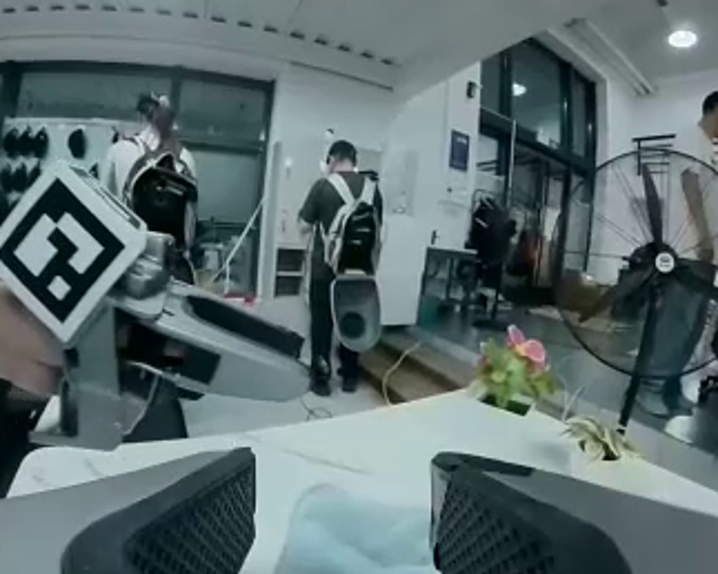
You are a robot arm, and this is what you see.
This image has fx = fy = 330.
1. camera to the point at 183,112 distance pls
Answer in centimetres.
I'd estimate 273.6 centimetres.
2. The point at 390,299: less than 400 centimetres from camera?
Yes.
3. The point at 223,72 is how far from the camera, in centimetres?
279.4 centimetres from the camera.
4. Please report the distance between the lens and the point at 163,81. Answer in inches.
It's about 102.2 inches away.
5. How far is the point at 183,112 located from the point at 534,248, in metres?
I get 4.773 metres.
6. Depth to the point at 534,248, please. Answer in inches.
The point at 534,248 sits about 183.5 inches away.
